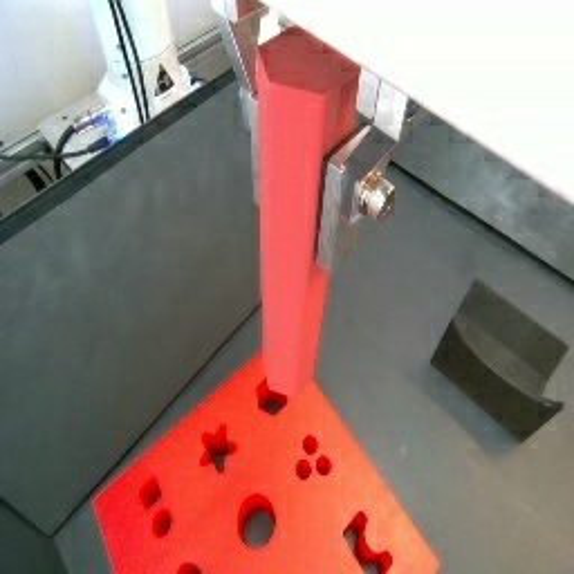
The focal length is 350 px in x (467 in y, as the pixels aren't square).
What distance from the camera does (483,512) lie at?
373mm

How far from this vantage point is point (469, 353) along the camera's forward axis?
1.311ft

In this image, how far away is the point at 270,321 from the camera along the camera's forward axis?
19.2 cm

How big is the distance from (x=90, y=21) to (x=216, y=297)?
58.1cm

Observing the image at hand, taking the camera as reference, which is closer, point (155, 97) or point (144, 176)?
point (144, 176)

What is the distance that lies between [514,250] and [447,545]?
1.193 ft

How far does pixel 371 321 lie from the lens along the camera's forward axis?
19.17 inches

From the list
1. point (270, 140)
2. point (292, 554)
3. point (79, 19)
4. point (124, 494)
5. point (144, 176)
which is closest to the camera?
point (270, 140)

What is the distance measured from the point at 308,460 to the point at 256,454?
52 millimetres

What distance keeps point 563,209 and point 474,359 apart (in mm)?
268

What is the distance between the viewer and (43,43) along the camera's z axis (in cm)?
67.3

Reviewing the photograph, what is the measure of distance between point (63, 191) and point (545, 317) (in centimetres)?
61.9

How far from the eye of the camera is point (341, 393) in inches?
17.27

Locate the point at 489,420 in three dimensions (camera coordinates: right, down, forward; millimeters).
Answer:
(253, 119, 420)

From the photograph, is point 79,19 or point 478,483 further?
point 79,19

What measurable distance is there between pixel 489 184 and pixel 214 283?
1.470 feet

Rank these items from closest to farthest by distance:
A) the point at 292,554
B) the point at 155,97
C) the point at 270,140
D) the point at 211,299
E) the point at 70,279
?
the point at 270,140
the point at 292,554
the point at 70,279
the point at 211,299
the point at 155,97

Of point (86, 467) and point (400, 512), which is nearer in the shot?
point (400, 512)

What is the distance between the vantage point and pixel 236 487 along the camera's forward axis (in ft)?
1.12

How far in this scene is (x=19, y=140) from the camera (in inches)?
26.81

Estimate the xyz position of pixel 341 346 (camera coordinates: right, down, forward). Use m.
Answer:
(0.082, 0.057, 0.469)

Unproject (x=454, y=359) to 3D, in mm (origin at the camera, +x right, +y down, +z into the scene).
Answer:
(211, 64, 423)

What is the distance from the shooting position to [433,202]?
59.5cm
